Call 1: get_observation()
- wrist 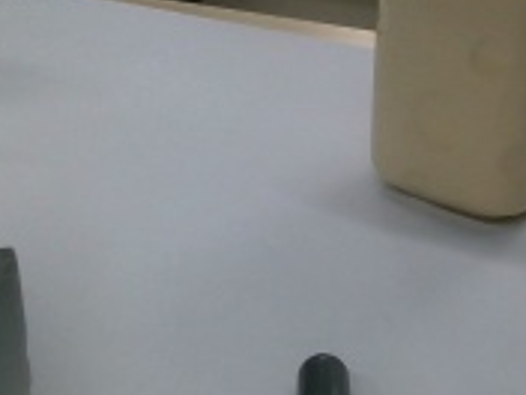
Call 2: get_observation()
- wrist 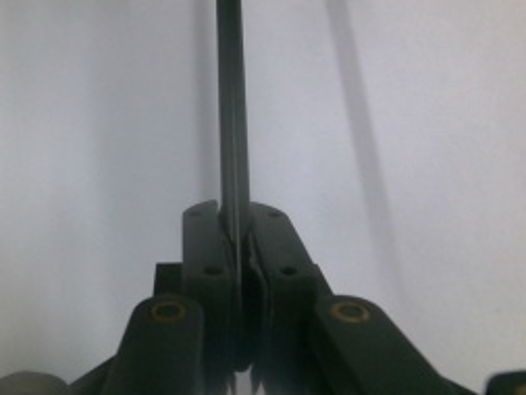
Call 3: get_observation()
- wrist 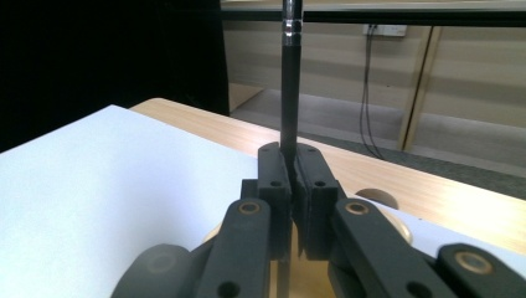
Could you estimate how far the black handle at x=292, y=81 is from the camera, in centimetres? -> 9.0 centimetres
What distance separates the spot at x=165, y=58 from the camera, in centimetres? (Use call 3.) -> 107.2 centimetres
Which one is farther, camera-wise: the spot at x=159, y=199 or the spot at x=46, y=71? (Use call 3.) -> the spot at x=46, y=71
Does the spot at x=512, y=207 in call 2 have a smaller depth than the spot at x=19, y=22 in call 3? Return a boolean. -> true
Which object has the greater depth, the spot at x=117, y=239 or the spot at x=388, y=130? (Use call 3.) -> the spot at x=388, y=130
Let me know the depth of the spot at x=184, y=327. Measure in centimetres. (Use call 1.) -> 24.1 centimetres
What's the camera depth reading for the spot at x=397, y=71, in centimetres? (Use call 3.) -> 119.6 centimetres
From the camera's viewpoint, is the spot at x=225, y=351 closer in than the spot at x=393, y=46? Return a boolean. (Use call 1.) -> true
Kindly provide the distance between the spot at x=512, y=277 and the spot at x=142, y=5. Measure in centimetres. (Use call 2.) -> 15.8 centimetres
